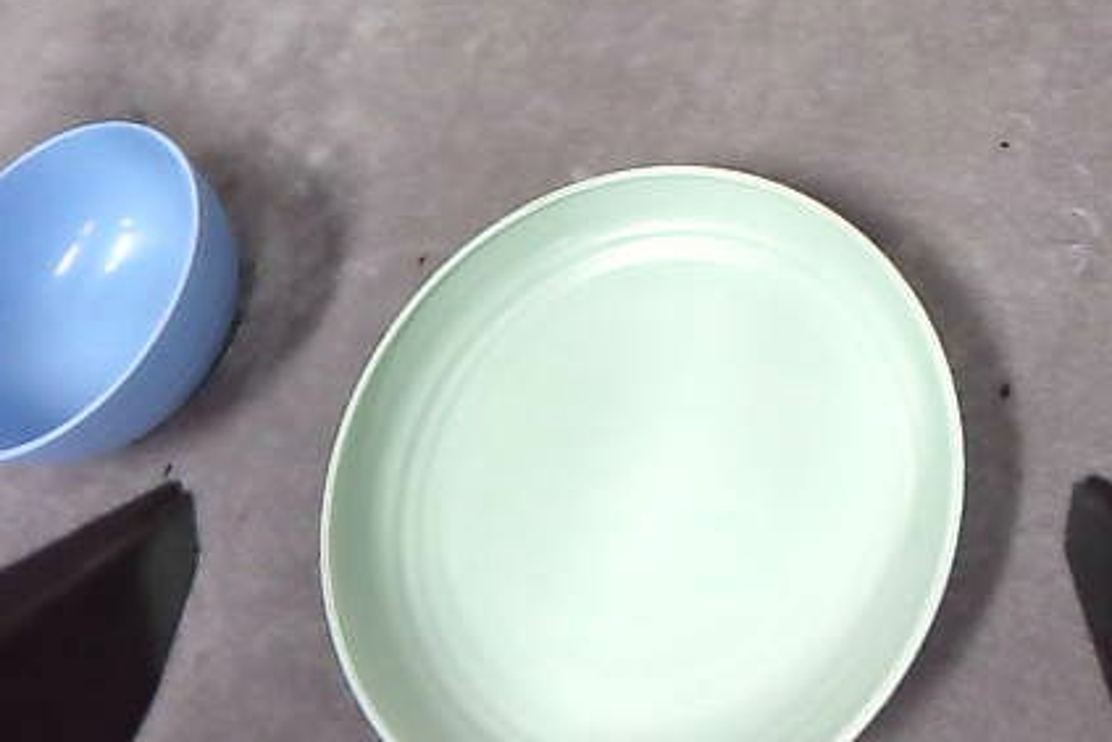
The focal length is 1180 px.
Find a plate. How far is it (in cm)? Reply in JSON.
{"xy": [642, 503], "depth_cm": 35.9}
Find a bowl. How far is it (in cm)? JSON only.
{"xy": [67, 290], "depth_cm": 48.7}
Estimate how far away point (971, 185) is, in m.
0.373
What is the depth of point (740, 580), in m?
0.339
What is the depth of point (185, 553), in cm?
12.3
